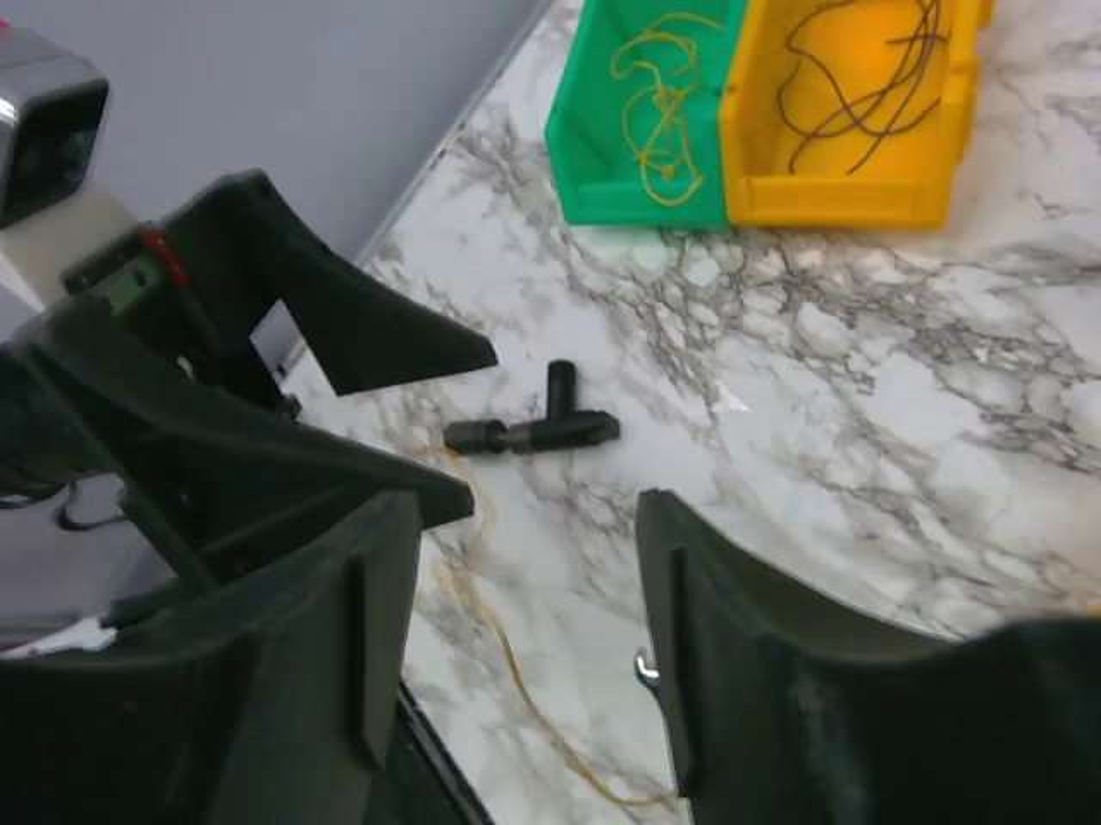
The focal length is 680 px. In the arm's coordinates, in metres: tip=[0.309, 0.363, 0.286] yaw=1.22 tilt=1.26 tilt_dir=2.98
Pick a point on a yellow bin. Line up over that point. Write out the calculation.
Yellow bin: pixel (847, 112)
Spot straight below the gripper: (798, 588)
Error right in the picture ≈ 0.070 m
Error up in the picture ≈ 0.285 m
Picture right, in the arm's axes = (cos(yaw), sin(yaw)) = (cos(1.22), sin(1.22)) = (0.344, 0.939)
Picture up, in the arm's axes = (-sin(yaw), cos(yaw)) = (-0.939, 0.344)
Move = error right * picture right + error up * picture up = 0.070 * (0.344, 0.939) + 0.285 * (-0.939, 0.344) = (-0.244, 0.164) m
Target = tip + move = (0.309, 0.363) + (-0.244, 0.164) = (0.065, 0.527) m
Length of the move = sqrt((-0.244)^2 + 0.164^2) = 0.294 m
Already lined up (within 0.02 m)? 0.294 >= 0.02, so no
